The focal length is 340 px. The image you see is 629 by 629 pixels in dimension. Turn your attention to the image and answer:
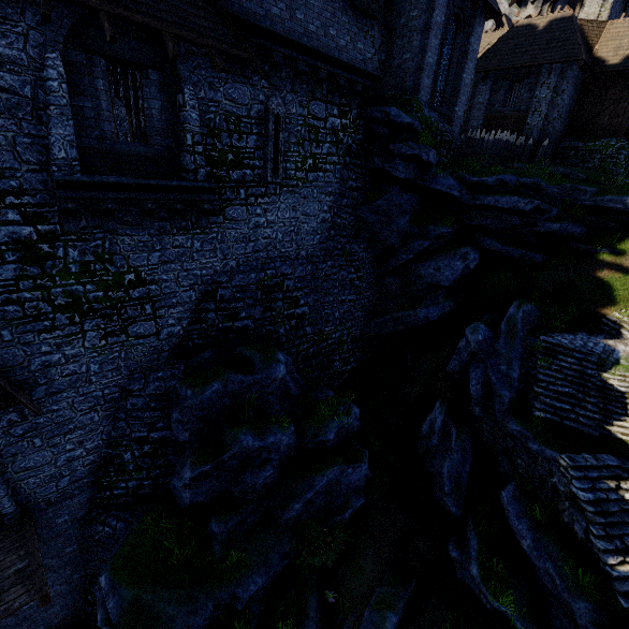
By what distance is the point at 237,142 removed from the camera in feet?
37.0

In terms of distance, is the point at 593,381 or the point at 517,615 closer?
the point at 517,615

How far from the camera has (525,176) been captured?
1798 centimetres

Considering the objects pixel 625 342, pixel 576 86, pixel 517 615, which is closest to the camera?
pixel 517 615

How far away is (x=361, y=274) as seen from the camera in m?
17.4

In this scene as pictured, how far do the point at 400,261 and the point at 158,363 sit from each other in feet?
40.3

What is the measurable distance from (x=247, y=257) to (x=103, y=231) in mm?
4845

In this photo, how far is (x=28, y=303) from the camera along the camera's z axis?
8.77m

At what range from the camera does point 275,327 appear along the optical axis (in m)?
14.4

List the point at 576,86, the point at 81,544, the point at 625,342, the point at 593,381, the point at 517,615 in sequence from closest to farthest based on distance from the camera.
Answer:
the point at 517,615, the point at 81,544, the point at 593,381, the point at 625,342, the point at 576,86

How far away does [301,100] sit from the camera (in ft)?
40.7

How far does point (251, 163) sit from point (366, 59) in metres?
6.31

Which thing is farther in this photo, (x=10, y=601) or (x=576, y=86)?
(x=576, y=86)

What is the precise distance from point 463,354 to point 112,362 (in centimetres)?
1406

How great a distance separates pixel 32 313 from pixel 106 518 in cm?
777

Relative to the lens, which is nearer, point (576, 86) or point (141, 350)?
point (141, 350)

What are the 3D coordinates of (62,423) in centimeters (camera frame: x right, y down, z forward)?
(-770, 334, 1030)

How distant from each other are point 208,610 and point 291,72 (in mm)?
17187

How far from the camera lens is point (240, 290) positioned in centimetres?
1294

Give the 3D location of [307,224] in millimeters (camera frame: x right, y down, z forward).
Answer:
(-315, -3769, 14600)

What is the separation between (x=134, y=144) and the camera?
967 cm

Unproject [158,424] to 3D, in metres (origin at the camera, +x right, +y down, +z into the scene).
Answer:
(-5.40, 3.81, 11.68)

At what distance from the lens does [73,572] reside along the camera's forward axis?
1211 cm
